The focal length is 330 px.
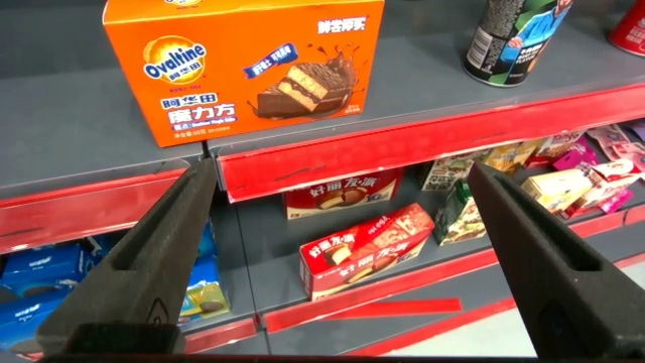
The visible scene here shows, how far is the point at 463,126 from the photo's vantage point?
32.8cm

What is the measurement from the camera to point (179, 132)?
0.262 m

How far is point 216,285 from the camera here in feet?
1.670

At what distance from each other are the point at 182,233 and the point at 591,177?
2.789 feet

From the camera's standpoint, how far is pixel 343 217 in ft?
2.380

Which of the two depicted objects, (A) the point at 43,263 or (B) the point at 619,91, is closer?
(B) the point at 619,91

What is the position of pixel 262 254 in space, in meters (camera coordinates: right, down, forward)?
(-0.117, 0.147, 0.665)

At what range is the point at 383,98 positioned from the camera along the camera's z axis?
0.321 metres

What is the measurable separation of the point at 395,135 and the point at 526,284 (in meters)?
0.232

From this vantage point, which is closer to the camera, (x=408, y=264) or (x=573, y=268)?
(x=573, y=268)

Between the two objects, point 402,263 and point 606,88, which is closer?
point 606,88

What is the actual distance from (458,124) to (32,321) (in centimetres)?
59.4

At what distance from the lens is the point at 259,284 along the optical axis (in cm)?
62.8

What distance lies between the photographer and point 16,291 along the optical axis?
48.6cm

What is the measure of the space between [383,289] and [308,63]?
0.528 metres

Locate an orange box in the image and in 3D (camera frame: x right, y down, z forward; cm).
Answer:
(242, 70), at (-5.7, -8.1, 24.0)

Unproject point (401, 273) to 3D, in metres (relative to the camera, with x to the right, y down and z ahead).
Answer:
(0.159, 0.181, 0.649)

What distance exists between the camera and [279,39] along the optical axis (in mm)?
231
